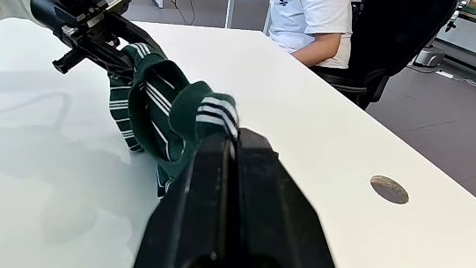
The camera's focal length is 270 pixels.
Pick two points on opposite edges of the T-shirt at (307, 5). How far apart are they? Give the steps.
Actual size: about 32.5 cm
Endpoints: (270, 3), (350, 8)
Size in pixels = sqrt((350 - 270)^2 + (8 - 3)^2) = 80 px
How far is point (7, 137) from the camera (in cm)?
32.4
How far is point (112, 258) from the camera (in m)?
0.236
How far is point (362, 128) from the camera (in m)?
0.502
